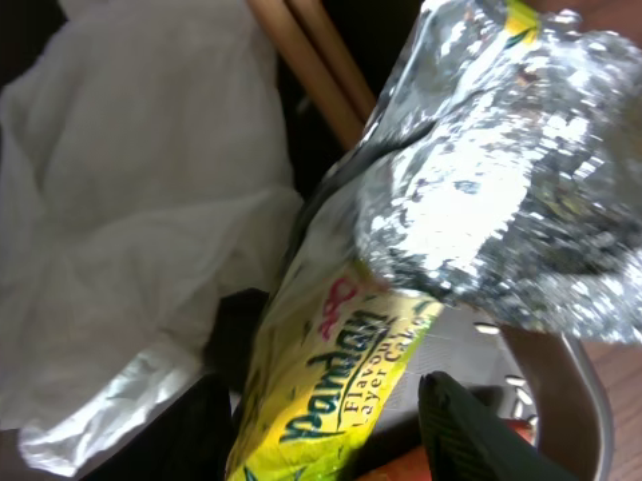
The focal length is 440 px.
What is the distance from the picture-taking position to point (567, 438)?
0.435 feet

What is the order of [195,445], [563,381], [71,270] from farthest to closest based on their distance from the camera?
[563,381] → [71,270] → [195,445]

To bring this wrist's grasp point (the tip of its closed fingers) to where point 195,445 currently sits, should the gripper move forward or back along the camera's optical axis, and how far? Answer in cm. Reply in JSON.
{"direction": "back", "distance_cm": 2.2}

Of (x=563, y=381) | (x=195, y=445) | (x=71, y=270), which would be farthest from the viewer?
(x=563, y=381)

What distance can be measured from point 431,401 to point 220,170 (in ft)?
0.226

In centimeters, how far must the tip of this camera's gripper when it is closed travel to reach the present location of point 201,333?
3.1

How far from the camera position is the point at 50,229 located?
3.72 inches

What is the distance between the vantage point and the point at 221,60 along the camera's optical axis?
102mm

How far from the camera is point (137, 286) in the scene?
9.6 centimetres

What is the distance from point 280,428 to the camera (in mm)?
81

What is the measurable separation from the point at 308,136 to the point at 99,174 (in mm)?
51

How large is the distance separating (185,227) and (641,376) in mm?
151

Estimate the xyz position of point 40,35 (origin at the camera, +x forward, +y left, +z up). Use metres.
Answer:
(0.106, 0.069, 0.050)

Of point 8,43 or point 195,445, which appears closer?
point 195,445

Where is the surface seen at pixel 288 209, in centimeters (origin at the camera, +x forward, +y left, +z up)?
(10.7, 0.8, 0.8)

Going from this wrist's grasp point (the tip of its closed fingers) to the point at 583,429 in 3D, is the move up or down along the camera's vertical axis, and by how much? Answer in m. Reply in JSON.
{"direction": "down", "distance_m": 0.023}

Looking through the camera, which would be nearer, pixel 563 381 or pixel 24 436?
pixel 24 436

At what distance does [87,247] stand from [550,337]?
0.121 meters

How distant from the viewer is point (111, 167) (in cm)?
9.8

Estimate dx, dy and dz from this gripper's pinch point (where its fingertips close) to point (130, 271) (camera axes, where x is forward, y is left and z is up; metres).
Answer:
(0.000, 0.042, 0.027)

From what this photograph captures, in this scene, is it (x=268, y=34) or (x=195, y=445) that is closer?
(x=195, y=445)

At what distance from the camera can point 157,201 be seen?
0.329ft

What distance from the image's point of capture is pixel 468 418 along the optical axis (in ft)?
0.228

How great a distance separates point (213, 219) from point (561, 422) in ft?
0.398

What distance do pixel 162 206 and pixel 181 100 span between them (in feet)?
0.082

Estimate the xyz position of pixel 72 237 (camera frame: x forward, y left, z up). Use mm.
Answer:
(95, 54, 1)

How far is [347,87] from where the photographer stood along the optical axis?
0.108 meters
